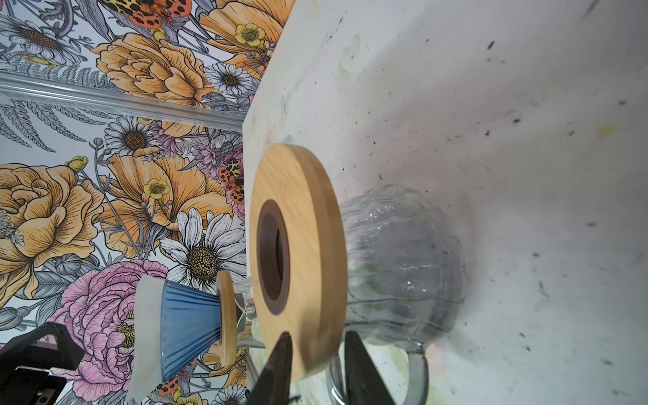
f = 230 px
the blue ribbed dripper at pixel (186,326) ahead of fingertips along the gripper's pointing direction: 9.4 centimeters
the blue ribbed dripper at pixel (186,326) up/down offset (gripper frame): Down: 10.6 centimeters
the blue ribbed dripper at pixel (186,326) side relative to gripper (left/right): Left
